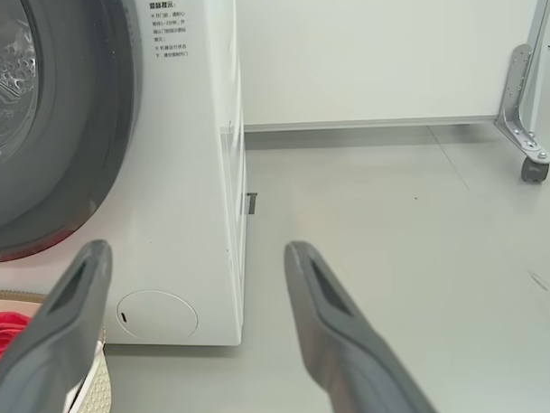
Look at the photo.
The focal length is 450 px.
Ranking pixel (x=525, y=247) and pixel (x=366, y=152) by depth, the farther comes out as pixel (x=366, y=152).
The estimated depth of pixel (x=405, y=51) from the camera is 0.970 m.
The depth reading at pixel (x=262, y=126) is 1.060 m.
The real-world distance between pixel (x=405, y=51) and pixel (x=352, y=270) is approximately 0.473 m.
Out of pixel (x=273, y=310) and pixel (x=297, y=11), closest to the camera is pixel (x=273, y=310).
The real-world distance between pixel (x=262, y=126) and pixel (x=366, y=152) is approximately 0.247 m.
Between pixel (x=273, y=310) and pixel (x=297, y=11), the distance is 0.579 m.
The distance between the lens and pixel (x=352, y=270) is 0.761 m.
